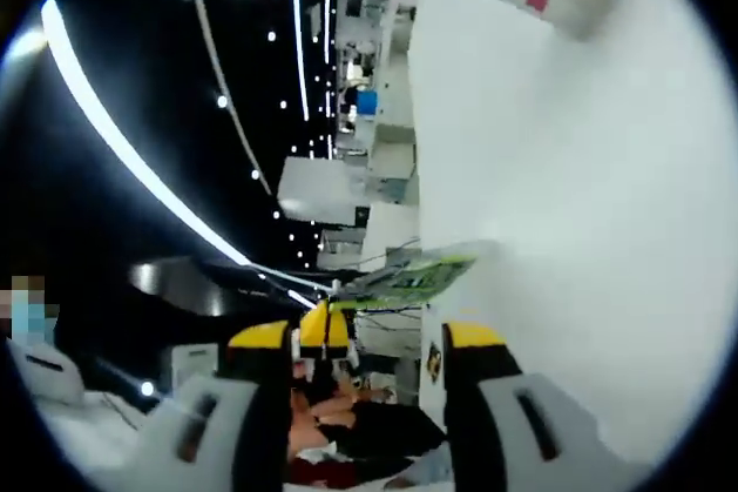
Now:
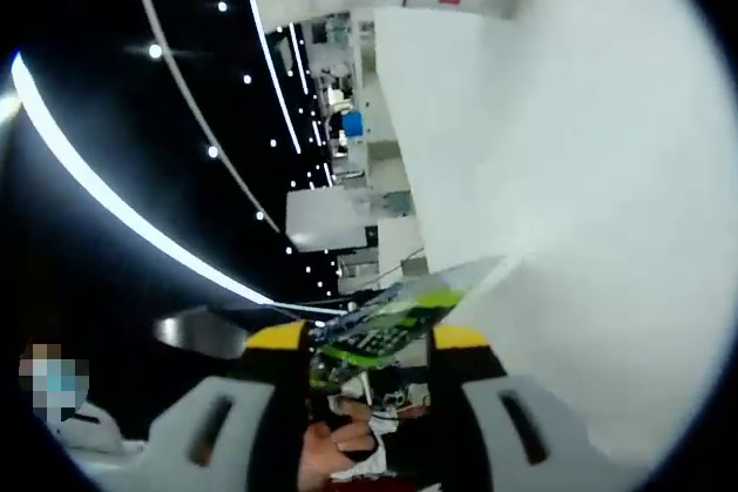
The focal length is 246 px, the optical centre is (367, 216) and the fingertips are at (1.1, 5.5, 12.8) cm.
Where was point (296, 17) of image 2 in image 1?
out of view
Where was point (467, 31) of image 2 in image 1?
[528, 38]
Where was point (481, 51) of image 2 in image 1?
[539, 61]
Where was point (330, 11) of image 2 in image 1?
out of view
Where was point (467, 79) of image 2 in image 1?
[516, 83]
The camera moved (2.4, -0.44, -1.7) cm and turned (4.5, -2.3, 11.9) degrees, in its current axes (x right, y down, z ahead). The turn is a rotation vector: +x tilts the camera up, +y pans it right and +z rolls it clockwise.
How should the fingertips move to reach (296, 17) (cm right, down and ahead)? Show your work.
In image 1: out of view, so can't triangulate
Depth ≈ 13.5 cm
Right of the camera ≈ -5.4 cm
Down from the camera ≈ -15.2 cm
Offset = (right, down, depth) - fingertips = (-5.4, -15.2, 13.5) - (1.1, 5.5, 12.8) = (-6.5, -20.7, 0.7) cm
Between the fingers? no
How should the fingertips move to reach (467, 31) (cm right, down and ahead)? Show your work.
In image 1: (528, 38)
Lens distortion: too large to triangulate
Depth ≈ 17.2 cm
Right of the camera ≈ 9.6 cm
Down from the camera ≈ -17.9 cm
Offset = (right, down, depth) - fingertips = (9.6, -17.9, 17.2) - (1.1, 5.5, 12.8) = (8.5, -23.4, 4.4) cm
Between the fingers? no
